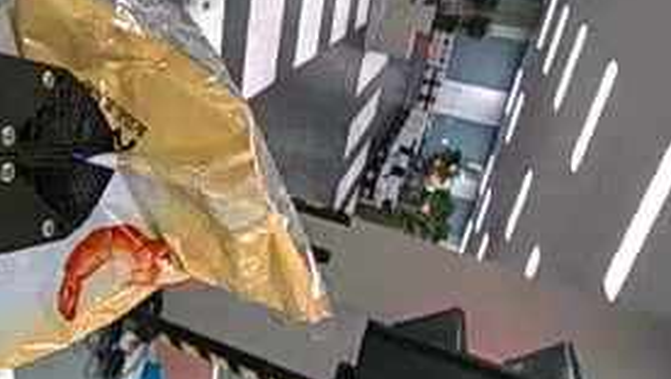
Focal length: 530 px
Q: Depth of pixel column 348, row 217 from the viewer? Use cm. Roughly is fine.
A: That's 286 cm.
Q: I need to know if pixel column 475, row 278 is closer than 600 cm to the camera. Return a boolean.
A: true
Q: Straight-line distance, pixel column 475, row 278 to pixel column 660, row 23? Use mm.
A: Around 3329 mm, point to point.
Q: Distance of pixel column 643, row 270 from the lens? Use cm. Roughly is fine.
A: Around 373 cm.
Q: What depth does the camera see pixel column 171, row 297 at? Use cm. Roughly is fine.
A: Pixel column 171, row 297 sits about 286 cm away.
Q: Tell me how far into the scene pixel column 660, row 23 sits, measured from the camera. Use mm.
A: Approximately 4743 mm.
